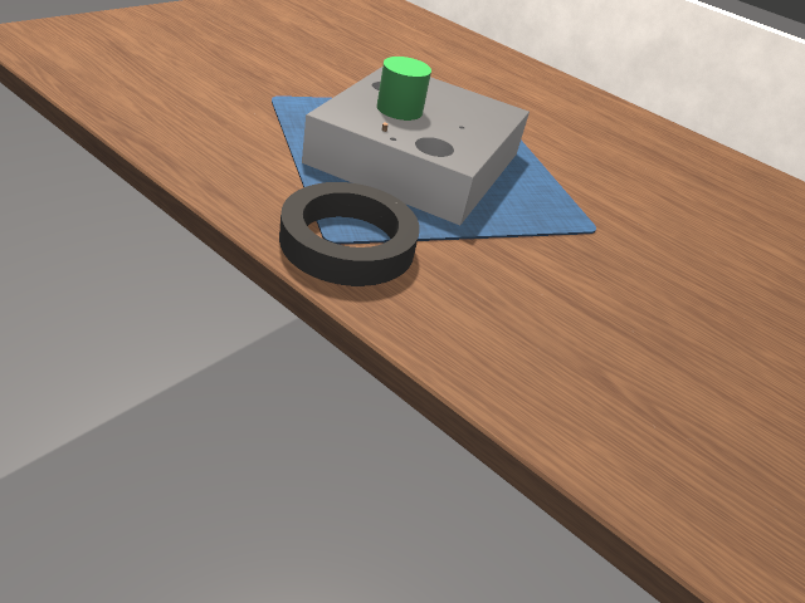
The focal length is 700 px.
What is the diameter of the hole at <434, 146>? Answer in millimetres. 35 mm
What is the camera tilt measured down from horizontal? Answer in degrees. 39 deg
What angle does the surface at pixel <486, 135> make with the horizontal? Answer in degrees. 0 deg
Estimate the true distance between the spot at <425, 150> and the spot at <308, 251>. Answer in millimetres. 182 mm
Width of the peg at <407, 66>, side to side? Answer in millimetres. 44 mm
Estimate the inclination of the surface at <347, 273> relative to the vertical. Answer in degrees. 0 deg
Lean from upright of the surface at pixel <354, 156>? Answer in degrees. 0 deg
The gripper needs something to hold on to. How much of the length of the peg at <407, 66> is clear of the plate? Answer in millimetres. 42 mm
